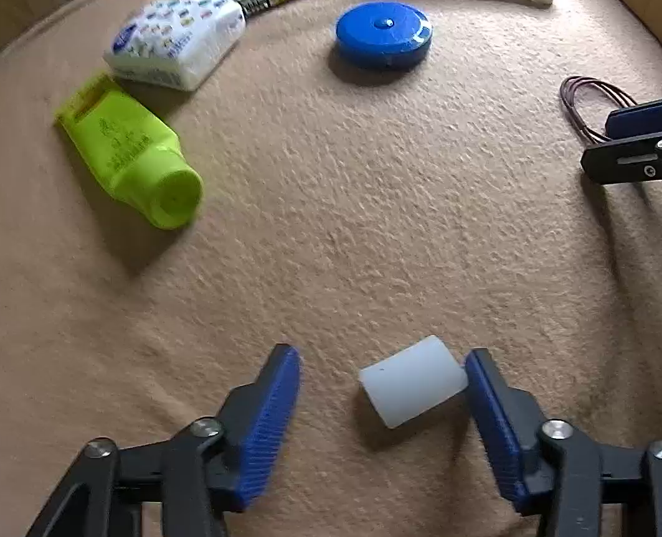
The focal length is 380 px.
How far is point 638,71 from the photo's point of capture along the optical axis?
159 millimetres

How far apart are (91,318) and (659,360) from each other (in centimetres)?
24.6

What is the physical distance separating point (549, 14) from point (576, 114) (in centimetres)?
9.9

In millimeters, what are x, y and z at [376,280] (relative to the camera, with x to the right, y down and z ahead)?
(17, 5, 139)

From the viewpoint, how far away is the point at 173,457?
0.070 m

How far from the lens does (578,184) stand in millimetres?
141

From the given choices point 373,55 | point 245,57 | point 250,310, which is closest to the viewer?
point 250,310

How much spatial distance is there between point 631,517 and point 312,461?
100 millimetres

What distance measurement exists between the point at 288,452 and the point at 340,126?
5.31 inches

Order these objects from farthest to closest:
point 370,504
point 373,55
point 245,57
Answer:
point 245,57 > point 373,55 > point 370,504

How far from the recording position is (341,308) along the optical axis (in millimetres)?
137

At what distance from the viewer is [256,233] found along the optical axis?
151 millimetres

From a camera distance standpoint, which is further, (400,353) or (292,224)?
(292,224)

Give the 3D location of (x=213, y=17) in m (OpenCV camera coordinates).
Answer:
(-0.067, -0.130, 0.165)

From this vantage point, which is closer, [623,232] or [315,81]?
[623,232]

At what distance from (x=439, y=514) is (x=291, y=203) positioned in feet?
0.429

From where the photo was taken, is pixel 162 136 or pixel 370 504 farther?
pixel 162 136

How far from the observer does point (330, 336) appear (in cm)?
13.5

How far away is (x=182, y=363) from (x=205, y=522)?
0.092m

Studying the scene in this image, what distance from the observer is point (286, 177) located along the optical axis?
0.158 metres

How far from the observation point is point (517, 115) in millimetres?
155

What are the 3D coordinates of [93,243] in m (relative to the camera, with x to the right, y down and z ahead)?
(-0.116, -0.011, 0.161)

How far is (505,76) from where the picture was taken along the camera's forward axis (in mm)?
164
